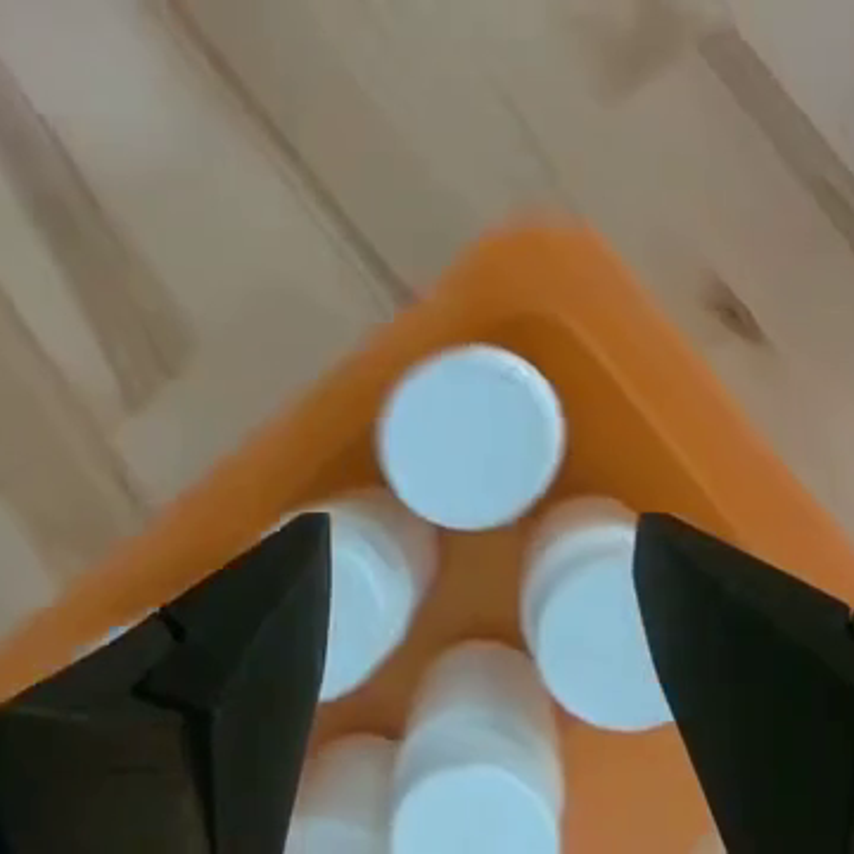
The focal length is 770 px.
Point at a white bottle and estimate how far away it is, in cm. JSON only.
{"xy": [475, 767], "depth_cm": 15.7}
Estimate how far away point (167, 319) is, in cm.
23.6
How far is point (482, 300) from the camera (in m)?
0.225
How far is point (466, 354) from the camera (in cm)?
15.6
